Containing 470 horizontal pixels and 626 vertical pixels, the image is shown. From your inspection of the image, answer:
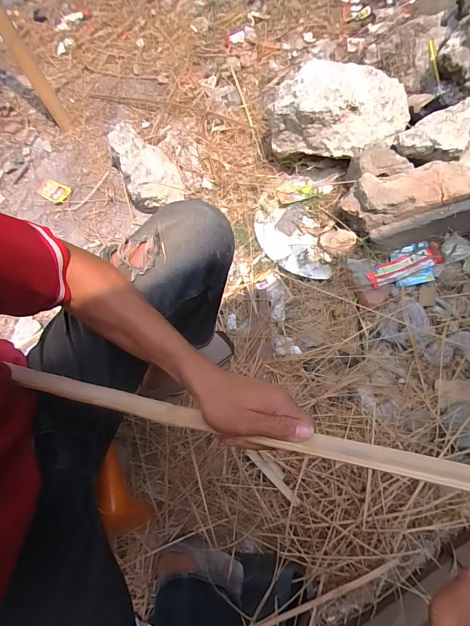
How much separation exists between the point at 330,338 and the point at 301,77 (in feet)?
2.173

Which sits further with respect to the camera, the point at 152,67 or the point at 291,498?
the point at 152,67

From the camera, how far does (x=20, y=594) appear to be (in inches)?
15.50

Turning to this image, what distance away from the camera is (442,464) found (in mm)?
276

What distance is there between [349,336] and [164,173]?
0.698 m

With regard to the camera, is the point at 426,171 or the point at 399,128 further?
the point at 399,128

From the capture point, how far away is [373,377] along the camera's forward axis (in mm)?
801

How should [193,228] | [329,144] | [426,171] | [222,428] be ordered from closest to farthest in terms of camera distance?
[222,428] → [193,228] → [426,171] → [329,144]

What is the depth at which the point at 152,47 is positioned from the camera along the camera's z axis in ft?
4.072

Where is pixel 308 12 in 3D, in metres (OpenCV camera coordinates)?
(0.265, -1.081, 1.255)

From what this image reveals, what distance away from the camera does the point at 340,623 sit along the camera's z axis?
606 mm

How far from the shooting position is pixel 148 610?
0.635 m

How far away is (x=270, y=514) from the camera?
658 mm

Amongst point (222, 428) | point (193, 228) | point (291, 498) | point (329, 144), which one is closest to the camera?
point (222, 428)

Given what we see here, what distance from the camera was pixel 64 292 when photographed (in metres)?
0.389

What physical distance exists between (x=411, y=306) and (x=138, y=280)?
0.700 m

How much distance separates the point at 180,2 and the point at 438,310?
4.619 feet

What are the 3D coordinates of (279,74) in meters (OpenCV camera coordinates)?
(0.144, -0.768, 1.115)

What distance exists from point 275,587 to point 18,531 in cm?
51.5

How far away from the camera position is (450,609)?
221 mm

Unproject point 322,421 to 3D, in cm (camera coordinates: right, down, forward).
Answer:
(20.3, 25.4, 76.1)

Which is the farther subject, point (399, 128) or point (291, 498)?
point (399, 128)

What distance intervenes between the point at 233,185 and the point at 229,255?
63.1 centimetres
